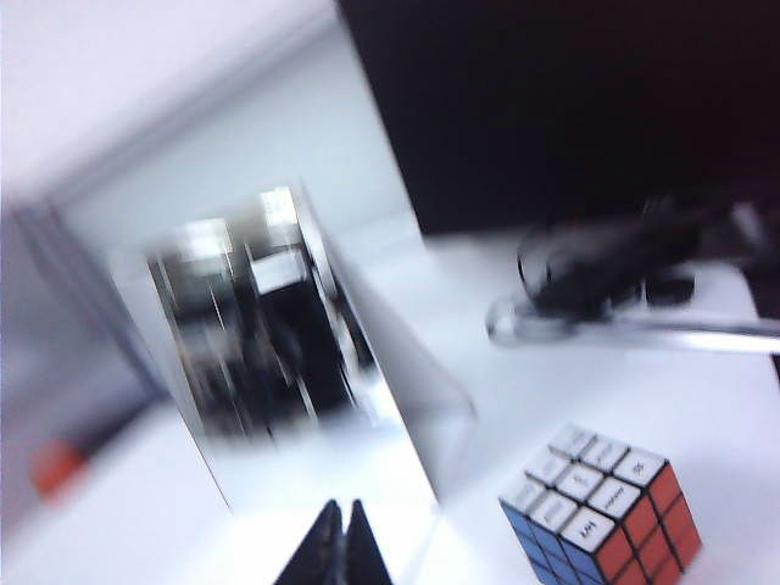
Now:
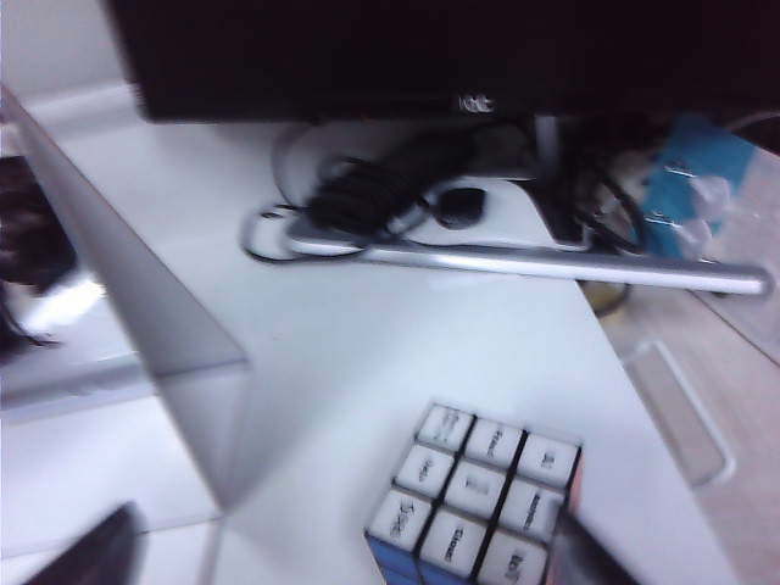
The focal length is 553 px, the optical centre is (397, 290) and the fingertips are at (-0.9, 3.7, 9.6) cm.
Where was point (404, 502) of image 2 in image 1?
[527, 485]
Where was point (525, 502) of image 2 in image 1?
[611, 492]
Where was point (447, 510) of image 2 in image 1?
[556, 493]
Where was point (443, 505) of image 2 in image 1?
[554, 489]
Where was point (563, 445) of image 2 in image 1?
[654, 459]
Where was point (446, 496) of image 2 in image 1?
[558, 485]
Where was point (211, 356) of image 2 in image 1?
[442, 400]
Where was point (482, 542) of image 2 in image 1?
[571, 513]
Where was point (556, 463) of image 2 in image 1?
[643, 470]
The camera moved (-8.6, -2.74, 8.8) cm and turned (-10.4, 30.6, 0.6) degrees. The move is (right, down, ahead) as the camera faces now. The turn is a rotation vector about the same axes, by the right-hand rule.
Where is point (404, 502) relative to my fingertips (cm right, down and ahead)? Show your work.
Match in image 1: (527, 485)
Lens distortion: small
With the camera's turn undone = (527, 485) rotated by (10.4, -30.6, -0.6) degrees = (226, 379)
Shift in x = 226 − 404 = -178 px
Pixels from centre = 226 − 397 = -171 px
Depth = (focal length × move right − pixels from centre × move ahead) ÷ shift = (553 × (-8.6) − (-171) × 8.8) ÷ (-178) = (-4755.8 − (-1504.8)) ÷ (-178) = -3251 ÷ (-178) = 18.3 cm
Right of the camera = (x − centre x) × depth ÷ focal length = (404 − 397) × 18.3 ÷ 553 = 0.2 cm
Down from the camera = (y − centre y) × depth ÷ focal length = (502 − 290) × 18.3 ÷ 553 = 7.0 cm
From the fingertips = (right, down, depth) − fingertips = (0.2, 7.0, 18.3) − (-0.9, 3.7, 9.6) = (1.1, 3.3, 8.7) cm
Would closing now pinch that exact spot? no
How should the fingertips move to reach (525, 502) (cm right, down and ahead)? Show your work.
Match in image 1: (611, 492)
Lens distortion: small
With the camera's turn undone = (611, 492) rotated by (10.4, -30.6, -0.6) degrees = (303, 374)
Shift in x = 303 − 525 = -222 px
Pixels from centre = 303 − 397 = -94 px
Depth = (focal length × move right − pixels from centre × move ahead) ÷ shift = (553 × (-8.6) − (-94) × 8.8) ÷ (-222) = (-4755.8 − (-827.2)) ÷ (-222) = -3928.6 ÷ (-222) = 17.7 cm
Right of the camera = (x − centre x) × depth ÷ focal length = (525 − 397) × 17.7 ÷ 553 = 4.1 cm
Down from the camera = (y − centre y) × depth ÷ focal length = (502 − 290) × 17.7 ÷ 553 = 6.8 cm
From the fingertips = (right, down, depth) − fingertips = (4.1, 6.8, 17.7) − (-0.9, 3.7, 9.6) = (5.0, 3.1, 8.1) cm
Would closing now pinch that exact spot? no
